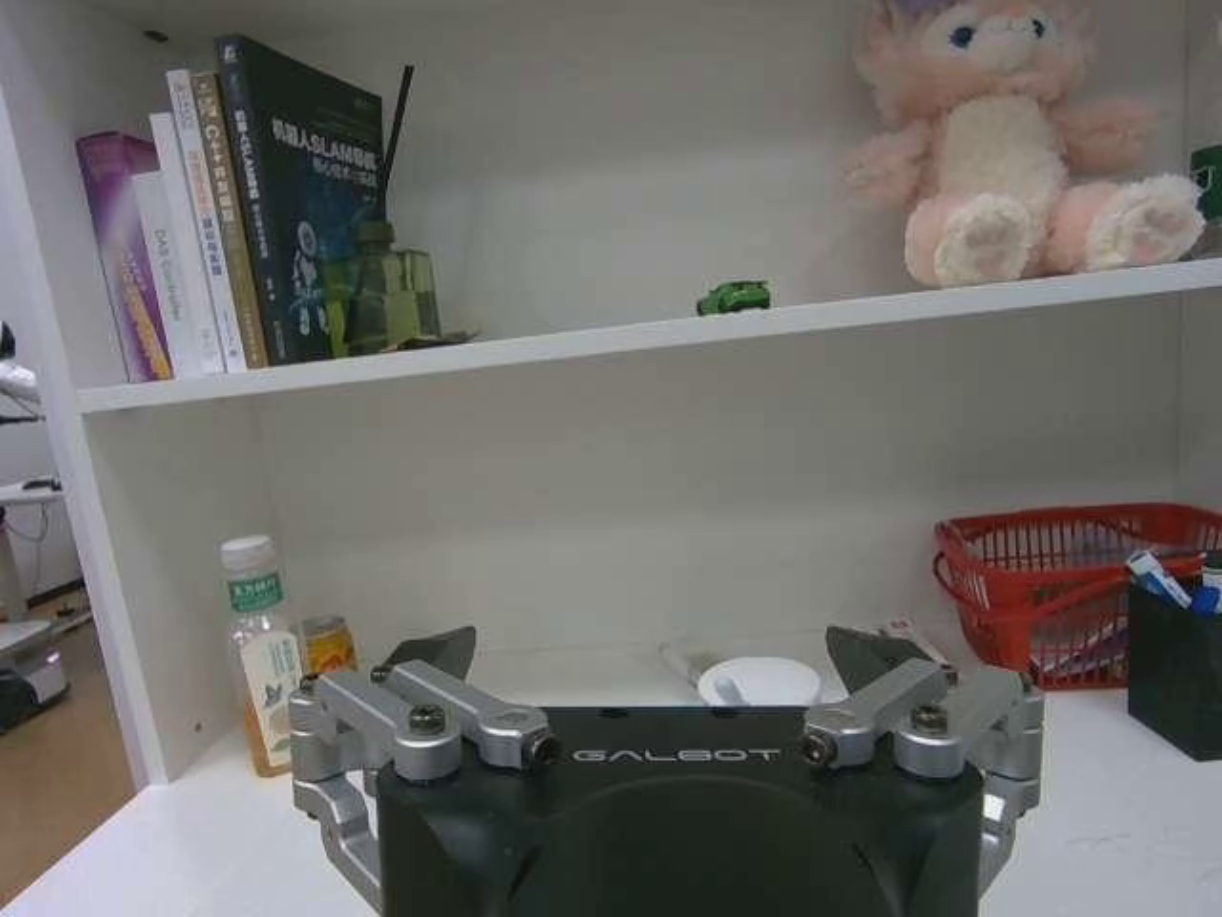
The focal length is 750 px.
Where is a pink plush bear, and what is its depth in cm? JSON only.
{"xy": [974, 77], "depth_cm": 59.5}
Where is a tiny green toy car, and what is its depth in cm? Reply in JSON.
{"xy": [745, 295], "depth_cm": 56.9}
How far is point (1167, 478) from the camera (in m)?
0.755
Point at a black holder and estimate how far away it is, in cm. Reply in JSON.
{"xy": [1173, 644], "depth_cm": 53.7}
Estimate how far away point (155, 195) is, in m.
0.613
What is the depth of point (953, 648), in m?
0.736
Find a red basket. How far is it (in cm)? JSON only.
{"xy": [1037, 581], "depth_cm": 60.3}
